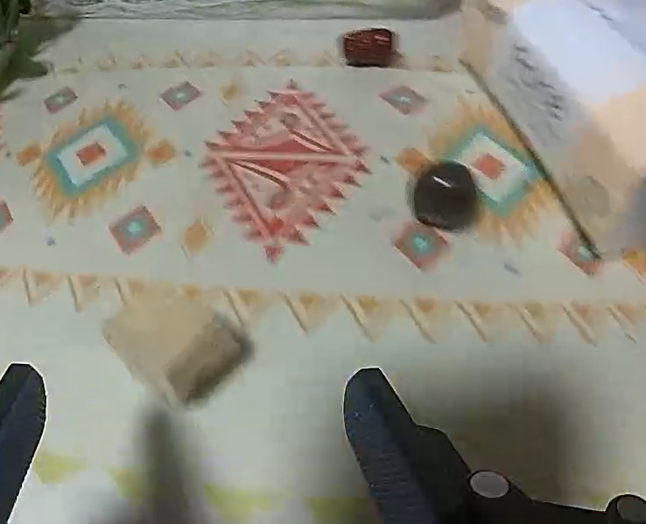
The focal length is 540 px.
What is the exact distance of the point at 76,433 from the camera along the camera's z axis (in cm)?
15.8

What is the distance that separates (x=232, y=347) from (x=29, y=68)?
24.4cm

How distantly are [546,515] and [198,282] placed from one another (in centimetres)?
15.0

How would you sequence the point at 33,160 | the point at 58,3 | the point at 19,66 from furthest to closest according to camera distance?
the point at 58,3, the point at 19,66, the point at 33,160

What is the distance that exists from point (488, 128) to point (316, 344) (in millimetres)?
140

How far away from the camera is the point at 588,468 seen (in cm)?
15.5

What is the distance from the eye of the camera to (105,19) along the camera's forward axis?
0.32m

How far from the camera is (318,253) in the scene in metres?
0.20

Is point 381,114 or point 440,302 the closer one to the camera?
point 440,302

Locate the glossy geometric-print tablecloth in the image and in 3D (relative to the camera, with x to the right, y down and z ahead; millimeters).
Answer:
[288,154], at (-15, -47, 235)

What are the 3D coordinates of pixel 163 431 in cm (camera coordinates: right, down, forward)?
(-4.9, 5.5, 16.0)

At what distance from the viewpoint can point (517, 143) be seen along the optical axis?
0.24 metres

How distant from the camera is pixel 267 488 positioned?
0.15m

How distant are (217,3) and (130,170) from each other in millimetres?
143

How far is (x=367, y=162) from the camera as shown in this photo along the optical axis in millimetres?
232

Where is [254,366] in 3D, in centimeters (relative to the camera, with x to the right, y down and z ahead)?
(-2.2, 3.5, 17.5)

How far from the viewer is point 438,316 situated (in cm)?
18.9

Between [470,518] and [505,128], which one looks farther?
[505,128]
